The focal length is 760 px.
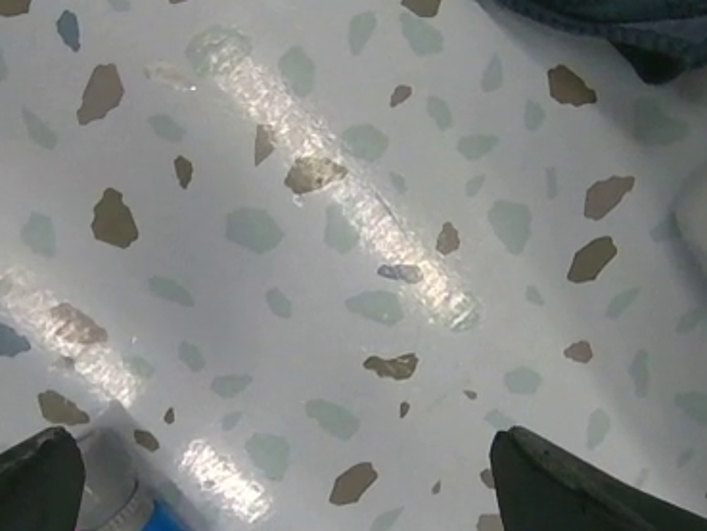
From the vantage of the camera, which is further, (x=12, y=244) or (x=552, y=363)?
(x=552, y=363)

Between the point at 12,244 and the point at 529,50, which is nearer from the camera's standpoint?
the point at 12,244

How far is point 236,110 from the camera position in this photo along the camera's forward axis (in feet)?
0.835

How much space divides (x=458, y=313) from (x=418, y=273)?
0.070 ft

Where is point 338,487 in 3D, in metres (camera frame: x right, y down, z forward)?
(-0.006, 0.084, 0.277)

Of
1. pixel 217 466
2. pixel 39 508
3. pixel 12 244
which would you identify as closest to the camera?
pixel 39 508

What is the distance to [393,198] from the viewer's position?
0.267 metres

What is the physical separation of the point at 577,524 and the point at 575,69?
0.200m

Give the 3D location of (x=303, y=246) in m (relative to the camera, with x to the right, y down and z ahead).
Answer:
(-0.018, -0.006, 0.264)

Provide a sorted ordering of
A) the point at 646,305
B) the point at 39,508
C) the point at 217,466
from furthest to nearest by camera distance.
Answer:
the point at 646,305 > the point at 217,466 > the point at 39,508

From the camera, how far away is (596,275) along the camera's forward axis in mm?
284

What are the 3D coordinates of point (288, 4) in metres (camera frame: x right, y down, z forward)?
(-0.022, -0.084, 0.254)

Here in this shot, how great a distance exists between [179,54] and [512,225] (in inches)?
5.04

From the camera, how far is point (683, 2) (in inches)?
9.48

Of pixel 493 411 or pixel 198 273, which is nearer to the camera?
pixel 198 273

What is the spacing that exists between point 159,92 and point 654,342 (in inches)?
7.90

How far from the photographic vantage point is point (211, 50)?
0.251 meters

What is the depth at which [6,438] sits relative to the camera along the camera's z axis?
0.830 feet

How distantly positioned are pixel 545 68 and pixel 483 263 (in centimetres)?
6.9

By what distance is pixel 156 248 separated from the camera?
0.255 metres

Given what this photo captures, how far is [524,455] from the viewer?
0.133 meters

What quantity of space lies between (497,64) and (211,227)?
111 mm

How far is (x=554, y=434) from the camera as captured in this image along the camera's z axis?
0.950ft
